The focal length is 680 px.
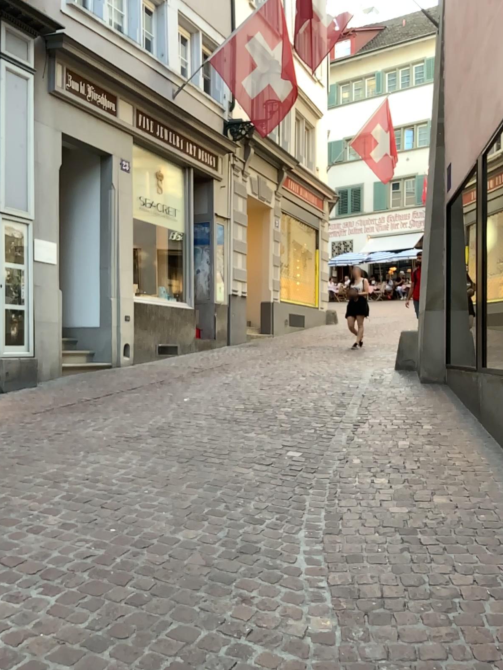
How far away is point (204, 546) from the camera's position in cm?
308

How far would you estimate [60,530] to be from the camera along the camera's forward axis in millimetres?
3184

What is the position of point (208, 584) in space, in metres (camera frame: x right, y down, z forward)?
(-0.17, 1.00, 2.70)

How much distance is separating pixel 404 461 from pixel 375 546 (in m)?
1.46

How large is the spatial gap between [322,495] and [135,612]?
5.31 ft

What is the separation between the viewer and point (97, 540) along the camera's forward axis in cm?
309

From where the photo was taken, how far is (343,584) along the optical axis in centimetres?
273

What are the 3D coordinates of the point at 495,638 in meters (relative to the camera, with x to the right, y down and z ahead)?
(0.84, 1.05, 2.29)

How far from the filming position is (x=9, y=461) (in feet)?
14.1

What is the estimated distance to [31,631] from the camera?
228 cm

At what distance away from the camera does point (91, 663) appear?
2.11m

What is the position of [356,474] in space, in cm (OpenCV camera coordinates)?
(67, 88, 425)

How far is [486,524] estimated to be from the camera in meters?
3.31

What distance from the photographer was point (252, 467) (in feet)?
14.3

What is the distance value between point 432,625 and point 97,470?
238 centimetres
